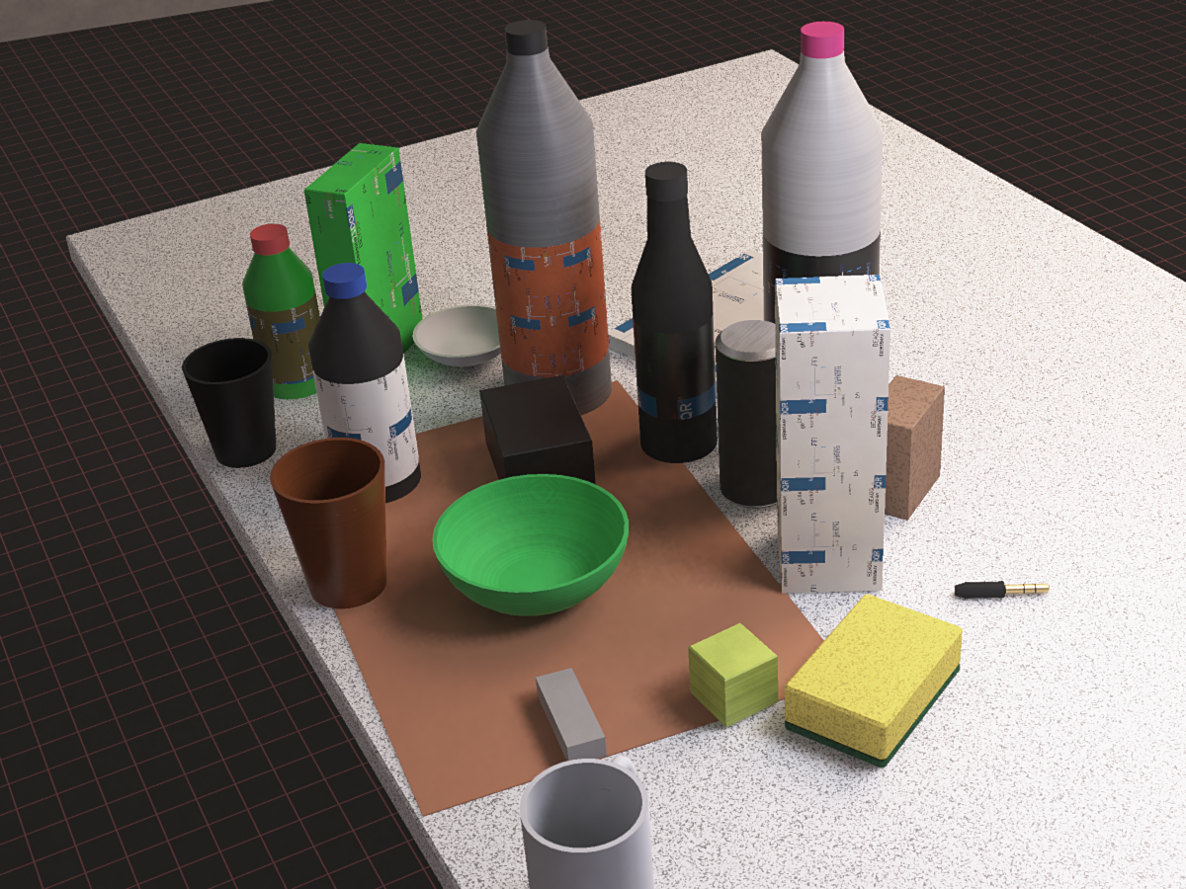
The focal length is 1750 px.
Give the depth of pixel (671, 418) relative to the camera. About 132 centimetres.
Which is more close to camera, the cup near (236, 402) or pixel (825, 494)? Looks like pixel (825, 494).
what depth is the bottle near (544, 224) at Depth: 131 centimetres.
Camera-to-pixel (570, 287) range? Somewhere near 134 centimetres.
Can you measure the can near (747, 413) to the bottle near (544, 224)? I get 22 centimetres.
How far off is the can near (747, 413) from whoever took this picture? It's 124 centimetres away.
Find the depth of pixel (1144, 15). Estimated at 385 centimetres.
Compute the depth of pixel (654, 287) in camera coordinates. 127 centimetres, roughly.
